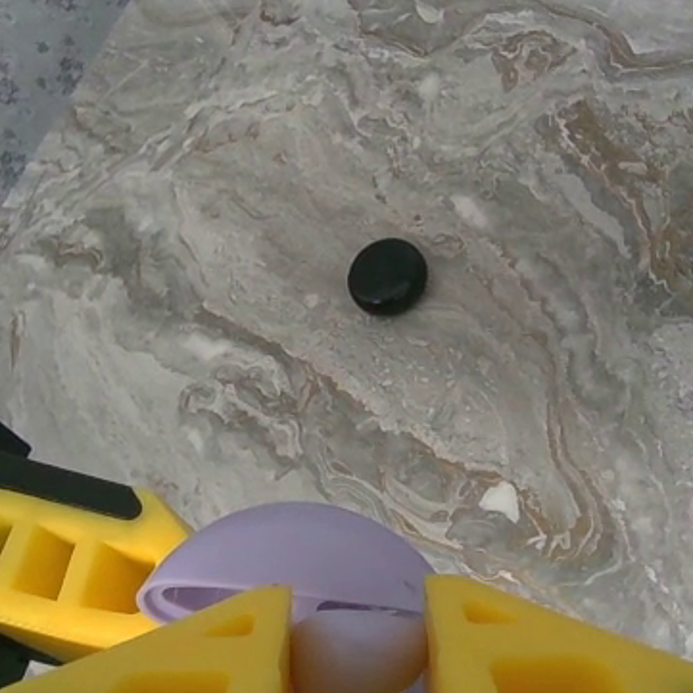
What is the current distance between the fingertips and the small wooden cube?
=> This image doesn't seem to have a small wooden cube in it.
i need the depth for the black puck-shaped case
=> 44.5cm
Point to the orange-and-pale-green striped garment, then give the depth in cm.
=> No orange-and-pale-green striped garment in view, so I can't say.
